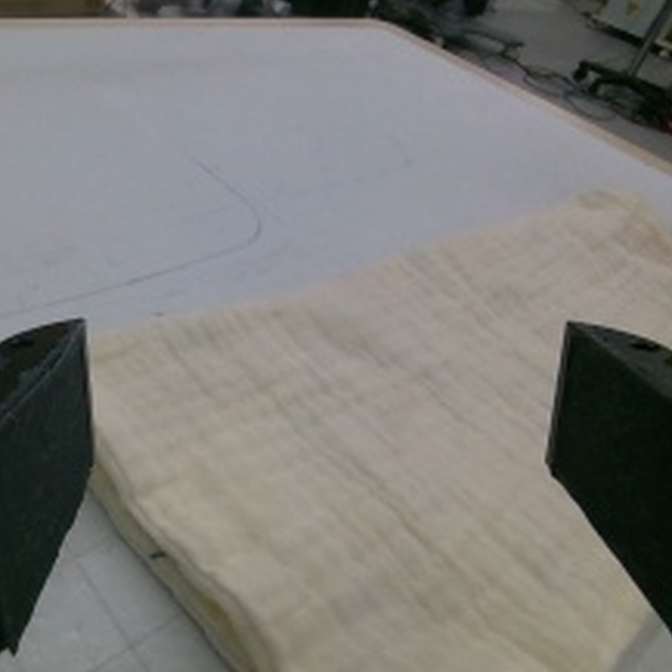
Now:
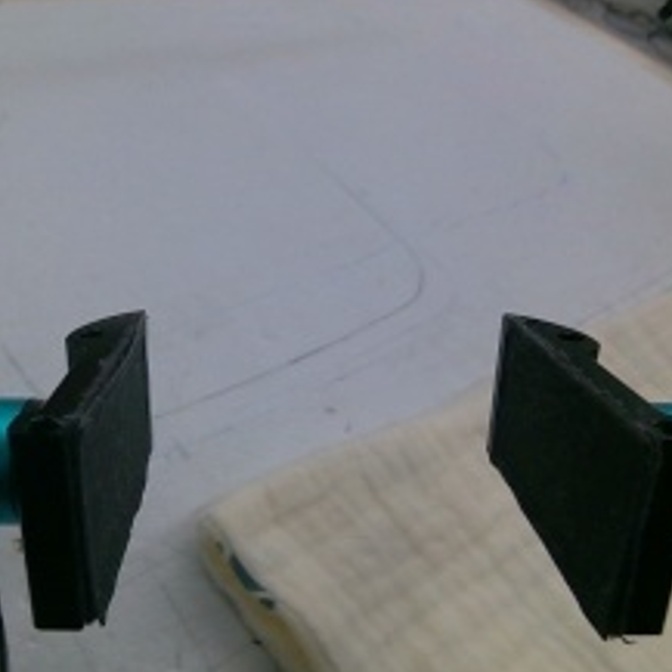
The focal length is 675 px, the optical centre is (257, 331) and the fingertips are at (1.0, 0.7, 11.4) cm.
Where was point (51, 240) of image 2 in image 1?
out of view
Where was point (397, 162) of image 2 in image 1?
[253, 149]
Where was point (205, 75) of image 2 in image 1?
[87, 87]
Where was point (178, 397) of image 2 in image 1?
[22, 304]
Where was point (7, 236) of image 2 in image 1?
out of view
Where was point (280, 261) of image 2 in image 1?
[131, 214]
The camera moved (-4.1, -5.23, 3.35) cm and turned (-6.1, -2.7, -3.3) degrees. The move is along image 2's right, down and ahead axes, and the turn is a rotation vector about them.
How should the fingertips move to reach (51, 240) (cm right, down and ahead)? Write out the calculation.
Same point in image 1: out of view, so can't triangulate
Depth ≈ 20.5 cm
Right of the camera = (x - centre x) × depth / focal length = (51 - 257) × 20.5 / 675 = -6.3 cm
Down from the camera = (y - centre y) × depth / focal length = (240 - 331) × 20.5 / 675 = -2.8 cm
From the fingertips = (right, down, depth) - fingertips = (-6.3, -2.8, 20.5) - (1.0, 0.7, 11.4) = (-7.3, -3.5, 9.1) cm
Between the fingers? no
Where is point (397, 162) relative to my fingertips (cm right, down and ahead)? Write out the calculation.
Same point in image 1: (253, 149)
Lens distortion: small
Corrected for the turn = (253, 149) rotated by (6.1, 2.7, 3.3) degrees = (298, 70)
Disparity in x = 298 - 397 = -99 px
Pixels from centre = 298 - 257 = 41 px
Depth = (focal length × move right - pixels from centre × move ahead) / disparity = (675 × (-4.1) - 41 × 3.35) / (-99) = (-2767.5 - 137.35) / (-99) = -2904.85 / (-99) = 29.3 cm
Right of the camera = (x - centre x) × depth / focal length = (397 - 257) × 29.3 / 675 = 6.1 cm
Down from the camera = (y - centre y) × depth / focal length = (162 - 331) × 29.3 / 675 = -7.3 cm
From the fingertips = (right, down, depth) - fingertips = (6.1, -7.3, 29.3) - (1.0, 0.7, 11.4) = (5.1, -8.0, 17.9) cm
Between the fingers? no
